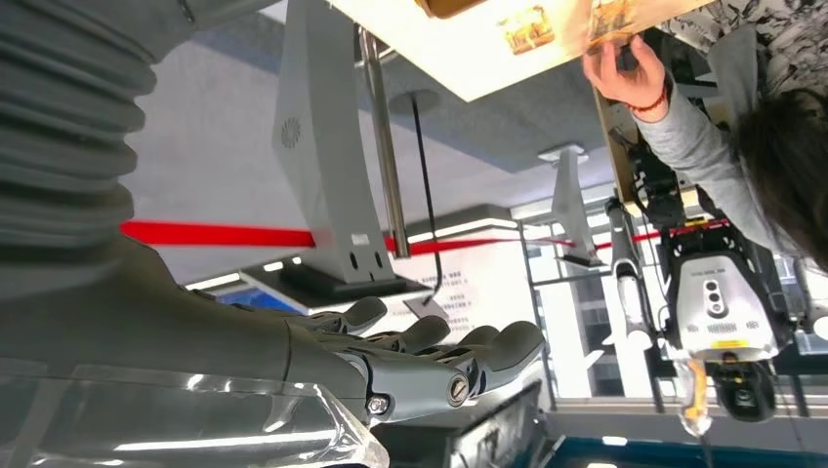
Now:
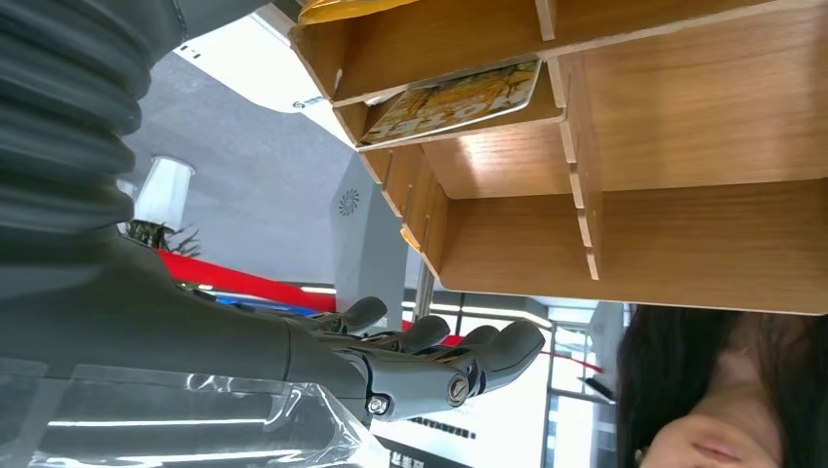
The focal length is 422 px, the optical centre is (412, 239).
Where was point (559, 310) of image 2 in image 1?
[523, 208]
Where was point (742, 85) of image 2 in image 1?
out of view
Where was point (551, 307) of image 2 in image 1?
[513, 208]
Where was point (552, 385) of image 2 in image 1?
[532, 280]
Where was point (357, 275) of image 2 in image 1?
[324, 207]
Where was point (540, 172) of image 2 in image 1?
out of view
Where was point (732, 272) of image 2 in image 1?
out of view
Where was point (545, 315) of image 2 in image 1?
[509, 217]
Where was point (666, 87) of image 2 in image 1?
out of view
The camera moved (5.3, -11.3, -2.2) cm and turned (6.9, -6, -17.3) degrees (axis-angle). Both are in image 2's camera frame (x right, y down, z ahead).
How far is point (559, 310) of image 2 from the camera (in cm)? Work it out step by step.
Same point in image 1: (523, 208)
Lens distortion: small
Without the rotation = (523, 208) rotated by (-6.9, 6, 17.3) degrees = (568, 301)
Disparity in x = 568 - 559 = 9 px, too small to triangulate
Depth by eye ~ 514.9 cm
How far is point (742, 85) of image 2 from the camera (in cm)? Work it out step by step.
Same point in image 1: out of view, so can't triangulate
Depth by eye ~ 16.7 cm
